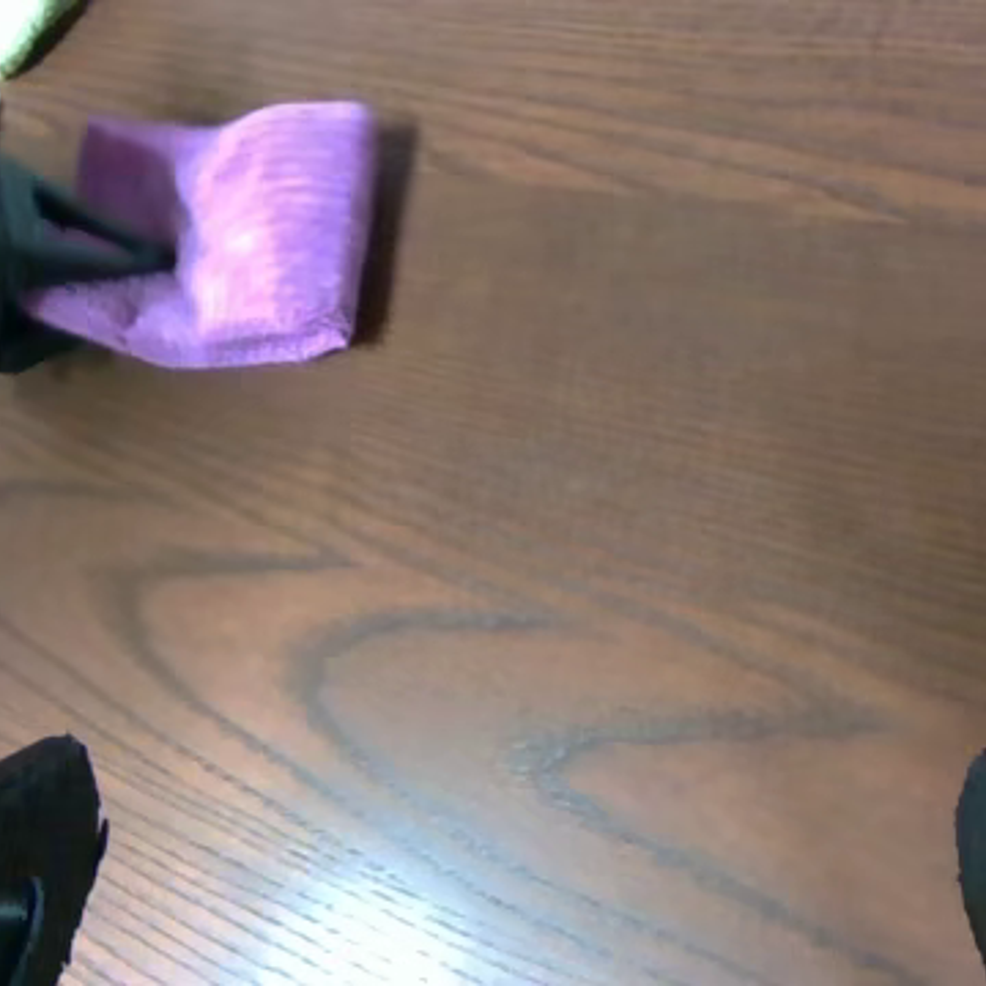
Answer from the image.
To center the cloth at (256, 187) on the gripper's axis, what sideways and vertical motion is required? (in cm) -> left 11.2 / up 3.2
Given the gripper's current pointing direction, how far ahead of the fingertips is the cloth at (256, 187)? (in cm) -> 31.7
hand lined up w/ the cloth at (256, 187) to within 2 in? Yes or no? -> No
